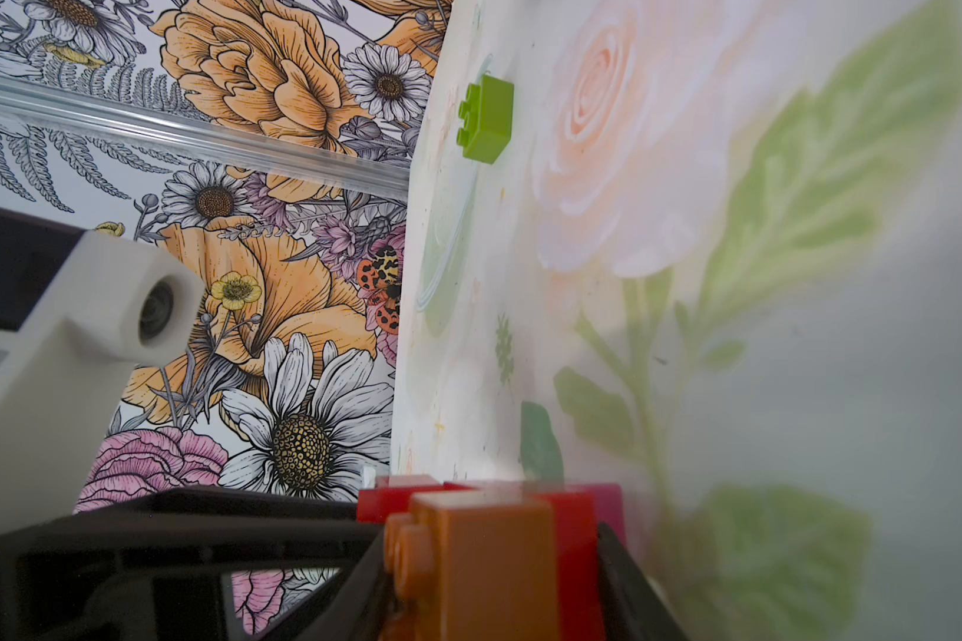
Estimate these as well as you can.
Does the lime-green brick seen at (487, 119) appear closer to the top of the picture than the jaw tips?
yes
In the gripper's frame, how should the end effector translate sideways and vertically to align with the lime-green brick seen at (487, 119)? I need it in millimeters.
left: 6 and up: 78
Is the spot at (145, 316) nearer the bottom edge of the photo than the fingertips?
no
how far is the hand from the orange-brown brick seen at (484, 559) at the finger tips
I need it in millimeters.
29
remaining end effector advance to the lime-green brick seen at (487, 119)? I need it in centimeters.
17.9
